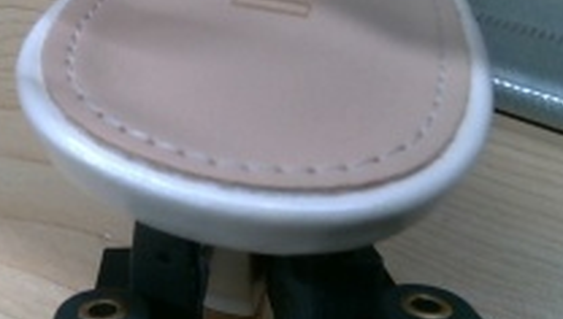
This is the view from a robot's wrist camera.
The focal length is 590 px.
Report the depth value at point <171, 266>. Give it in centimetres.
7.5 cm

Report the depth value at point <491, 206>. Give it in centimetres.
14.1 cm

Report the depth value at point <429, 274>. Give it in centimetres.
13.3 cm

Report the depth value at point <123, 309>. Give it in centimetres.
6.8 cm

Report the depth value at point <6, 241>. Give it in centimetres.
13.4 cm

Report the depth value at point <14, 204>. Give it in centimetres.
14.0 cm

